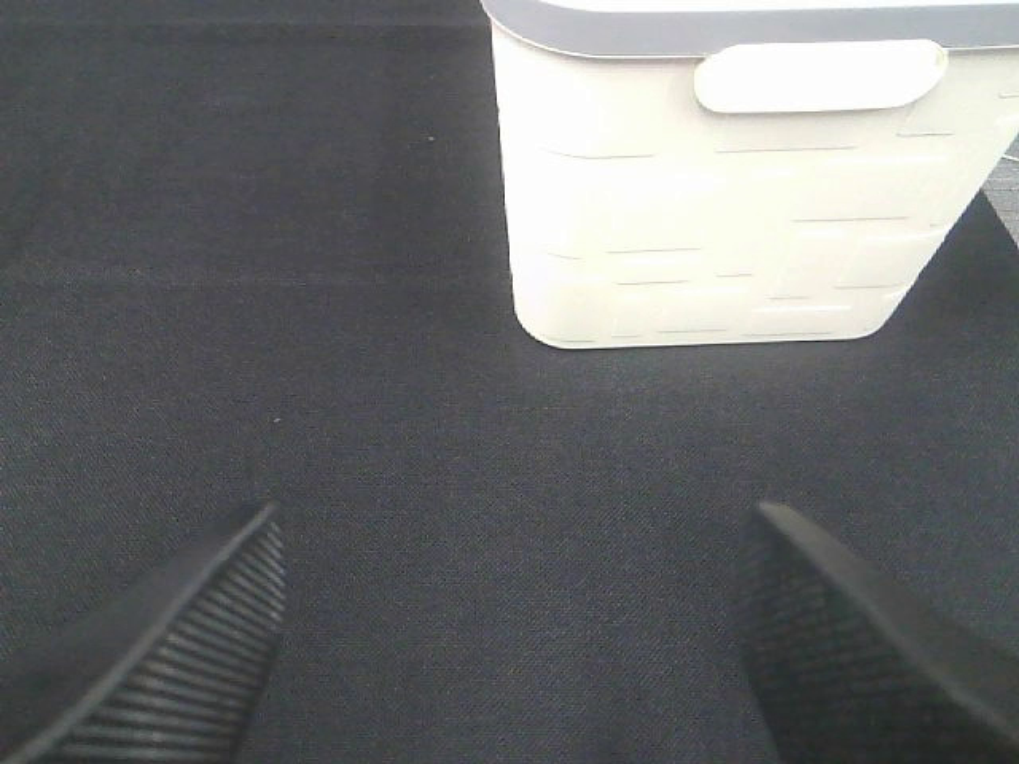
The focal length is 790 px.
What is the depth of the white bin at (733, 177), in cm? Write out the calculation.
Real size ≈ 19.6 cm
Opposite edges: (503, 175), (987, 175)
Size in the image = 987 - 503 = 484 px
Depth = focal length · real size / size in the image = 790 · 19.6 / 484 = 32.0 cm
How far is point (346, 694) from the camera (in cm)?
31.8
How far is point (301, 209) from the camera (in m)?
0.491
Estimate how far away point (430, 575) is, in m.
0.348
